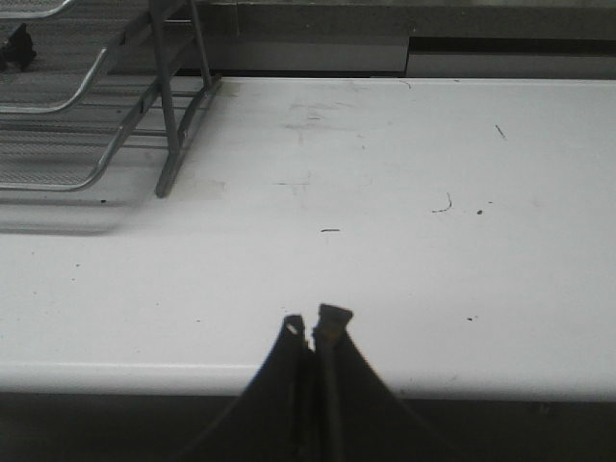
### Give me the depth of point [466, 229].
387 mm

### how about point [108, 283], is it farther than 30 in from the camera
no

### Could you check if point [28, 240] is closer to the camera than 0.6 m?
yes

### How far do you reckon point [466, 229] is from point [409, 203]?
54 mm

